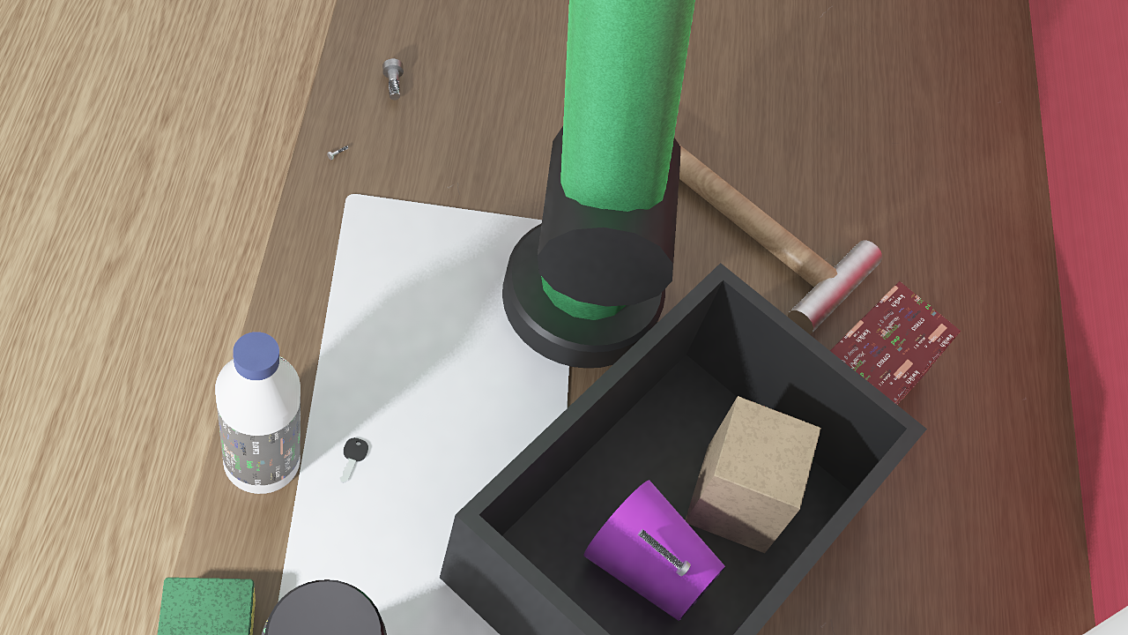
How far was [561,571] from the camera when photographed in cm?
101.1

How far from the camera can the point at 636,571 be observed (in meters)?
0.965

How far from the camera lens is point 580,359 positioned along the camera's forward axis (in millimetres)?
1094

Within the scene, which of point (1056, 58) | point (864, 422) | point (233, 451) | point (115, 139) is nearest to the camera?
point (233, 451)

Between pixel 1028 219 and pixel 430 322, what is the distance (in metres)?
0.593

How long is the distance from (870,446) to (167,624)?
53.4 cm

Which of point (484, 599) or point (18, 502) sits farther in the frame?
point (18, 502)

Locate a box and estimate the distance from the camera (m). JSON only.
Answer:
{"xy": [753, 474], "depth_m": 0.980}

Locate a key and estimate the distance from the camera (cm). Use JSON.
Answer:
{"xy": [353, 455], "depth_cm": 103.2}

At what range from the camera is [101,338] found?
193.9 cm

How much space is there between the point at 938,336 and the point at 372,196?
495 mm

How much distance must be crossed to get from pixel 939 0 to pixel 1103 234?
0.369m

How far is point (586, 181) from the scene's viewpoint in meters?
0.950

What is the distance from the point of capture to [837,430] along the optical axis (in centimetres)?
105.1

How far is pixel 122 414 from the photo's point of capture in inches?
74.16

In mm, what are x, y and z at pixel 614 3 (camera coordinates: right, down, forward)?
(30, -188, 799)

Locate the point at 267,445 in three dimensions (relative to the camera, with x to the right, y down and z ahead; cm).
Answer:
(-20.9, 9.0, 94.1)

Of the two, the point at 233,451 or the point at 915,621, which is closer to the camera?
the point at 233,451

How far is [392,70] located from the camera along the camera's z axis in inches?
48.32
